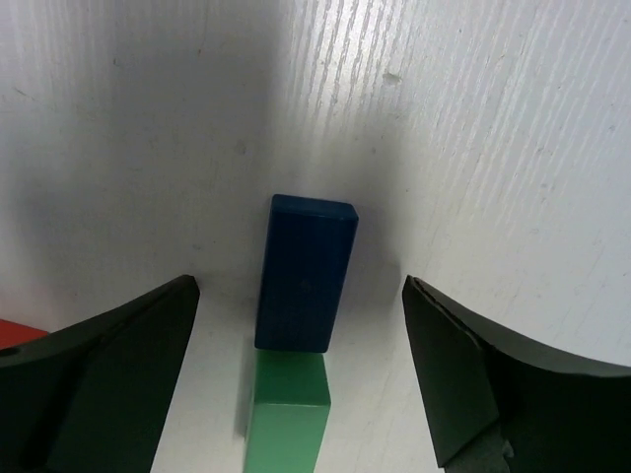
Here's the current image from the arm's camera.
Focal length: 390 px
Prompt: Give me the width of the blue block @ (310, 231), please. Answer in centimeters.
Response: Width-wise, the blue block @ (310, 231) comes in at 2.9 centimeters.

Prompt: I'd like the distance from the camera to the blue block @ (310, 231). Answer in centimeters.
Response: The z-distance from the camera to the blue block @ (310, 231) is 13.1 centimeters.

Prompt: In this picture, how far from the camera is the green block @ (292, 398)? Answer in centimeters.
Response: The camera sees the green block @ (292, 398) at a depth of 14.6 centimeters.

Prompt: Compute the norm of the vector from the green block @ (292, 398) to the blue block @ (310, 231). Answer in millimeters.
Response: From the green block @ (292, 398) to the blue block @ (310, 231) it is 65 millimeters.

